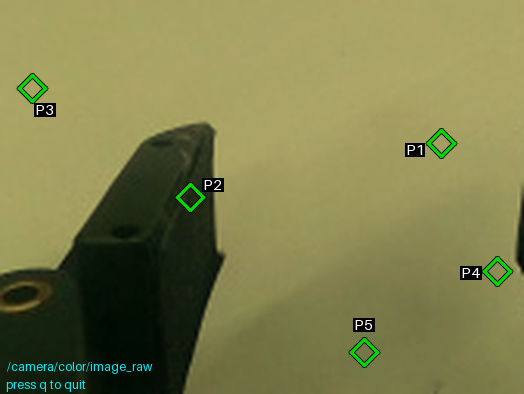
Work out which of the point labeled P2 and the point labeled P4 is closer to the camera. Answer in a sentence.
Of the point labeled P2 and the point labeled P4, the lower depth value goes to the point labeled P2.
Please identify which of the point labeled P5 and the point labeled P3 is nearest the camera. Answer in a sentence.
Between the point labeled P5 and the point labeled P3, the one more in the foreground is the point labeled P5.
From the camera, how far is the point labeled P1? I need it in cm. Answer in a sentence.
The camera sees the point labeled P1 at a depth of 14.1 centimetres.
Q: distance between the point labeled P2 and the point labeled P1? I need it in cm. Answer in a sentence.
distance from the point labeled P2 to the point labeled P1 is roughly 7.3 centimetres
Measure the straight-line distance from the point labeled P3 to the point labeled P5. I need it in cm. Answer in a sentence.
Taking depth into account, the point labeled P3 and the point labeled P5 are 9.3 centimetres apart.
